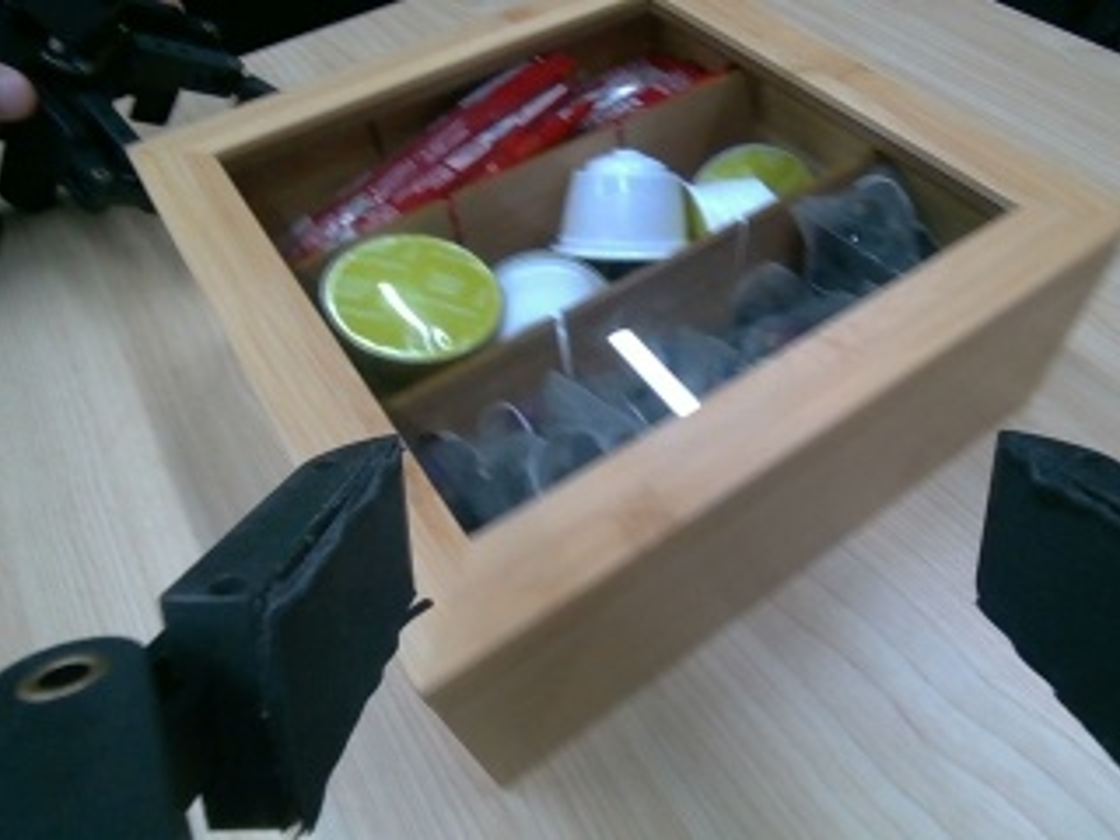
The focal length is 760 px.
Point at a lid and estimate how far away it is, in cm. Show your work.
Location: (411, 292)
Edges: (323, 299), (502, 299)
Span in the image = 502 - 323 = 179 px
Physical span ~ 5.3 cm
Depth = focal length * physical span / span in the image = 760 * 5.3 / 179 = 22.5 cm
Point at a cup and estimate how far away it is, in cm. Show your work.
Location: (621, 225)
Edges: (565, 204), (684, 204)
Span in the image = 684 - 565 = 119 px
Physical span ~ 4.1 cm
Depth = focal length * physical span / span in the image = 760 * 4.1 / 119 = 26.2 cm
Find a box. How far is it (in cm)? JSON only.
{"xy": [582, 589], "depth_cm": 16.0}
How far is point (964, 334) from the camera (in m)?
0.20
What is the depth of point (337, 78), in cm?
29.1
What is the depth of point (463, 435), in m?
0.22
